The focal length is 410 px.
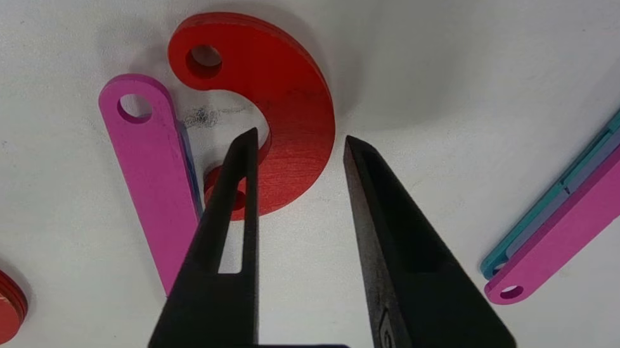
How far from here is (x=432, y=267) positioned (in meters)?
0.084

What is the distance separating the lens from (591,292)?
208 millimetres

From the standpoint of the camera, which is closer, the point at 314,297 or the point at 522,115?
the point at 522,115

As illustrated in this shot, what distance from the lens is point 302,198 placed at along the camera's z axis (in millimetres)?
152

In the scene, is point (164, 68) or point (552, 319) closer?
point (164, 68)

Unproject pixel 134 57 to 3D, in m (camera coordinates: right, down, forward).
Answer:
(-0.050, -0.033, 0.111)

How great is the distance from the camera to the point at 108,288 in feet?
0.574

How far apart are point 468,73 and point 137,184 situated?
10.7cm

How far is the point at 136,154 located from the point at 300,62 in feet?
0.182

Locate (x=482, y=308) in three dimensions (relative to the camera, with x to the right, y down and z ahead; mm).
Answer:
(29, 23, 74)

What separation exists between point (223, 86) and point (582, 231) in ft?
0.458

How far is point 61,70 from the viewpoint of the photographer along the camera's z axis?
0.363ft

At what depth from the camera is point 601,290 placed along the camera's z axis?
20.7cm

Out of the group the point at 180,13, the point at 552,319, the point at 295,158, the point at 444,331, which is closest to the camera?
the point at 444,331

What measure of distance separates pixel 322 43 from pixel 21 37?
0.083 m

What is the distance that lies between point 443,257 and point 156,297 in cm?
14.3

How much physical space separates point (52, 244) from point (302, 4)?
0.438 feet

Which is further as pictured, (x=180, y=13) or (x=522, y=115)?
(x=522, y=115)

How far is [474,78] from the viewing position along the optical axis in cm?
12.8

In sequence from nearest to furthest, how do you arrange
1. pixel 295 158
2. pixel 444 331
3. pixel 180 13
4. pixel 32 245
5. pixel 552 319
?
pixel 444 331 < pixel 180 13 < pixel 295 158 < pixel 32 245 < pixel 552 319

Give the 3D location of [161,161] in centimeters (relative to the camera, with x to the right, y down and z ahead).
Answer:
(-4.5, -0.4, 12.0)

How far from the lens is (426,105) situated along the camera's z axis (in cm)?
13.2

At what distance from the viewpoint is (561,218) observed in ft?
0.505
